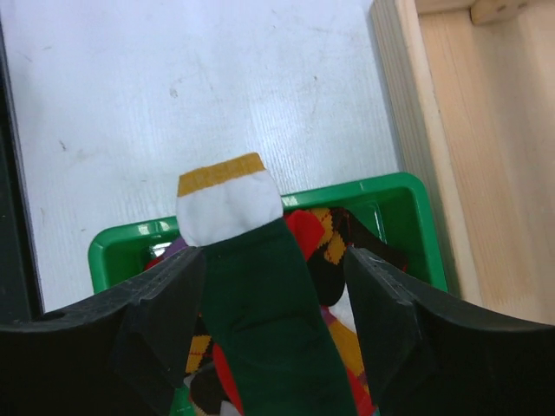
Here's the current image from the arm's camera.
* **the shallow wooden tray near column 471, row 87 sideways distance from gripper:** Right by 18.8 centimetres.
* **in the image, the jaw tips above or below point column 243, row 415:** Above.
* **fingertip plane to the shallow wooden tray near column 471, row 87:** 21.2 centimetres.
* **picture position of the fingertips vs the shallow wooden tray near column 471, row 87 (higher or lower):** Lower.
